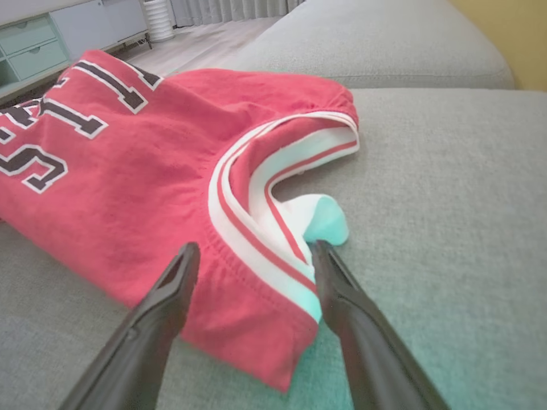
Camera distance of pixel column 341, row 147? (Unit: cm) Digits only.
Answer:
19.7
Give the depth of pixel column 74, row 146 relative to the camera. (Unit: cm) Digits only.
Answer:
13.6
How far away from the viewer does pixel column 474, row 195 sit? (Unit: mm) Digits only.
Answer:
170
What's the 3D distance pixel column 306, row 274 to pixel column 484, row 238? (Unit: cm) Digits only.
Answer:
9.8
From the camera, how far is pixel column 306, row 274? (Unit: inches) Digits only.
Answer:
4.6
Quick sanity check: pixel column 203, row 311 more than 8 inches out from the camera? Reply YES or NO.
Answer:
NO
